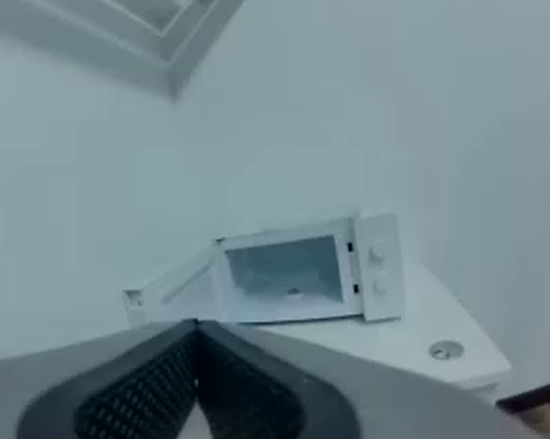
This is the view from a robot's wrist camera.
the point at (21, 332) depth estimate:
41.3 centimetres
nearer to lens (the point at (74, 298) / the point at (236, 36)):
The point at (74, 298)
nearest pick (the point at (368, 19), the point at (170, 127)):
The point at (368, 19)
the point at (153, 29) depth value:
104.7 centimetres
the point at (351, 228) depth value:
67.0 centimetres
line length the point at (21, 332) to the point at (368, 19):
138.9 centimetres
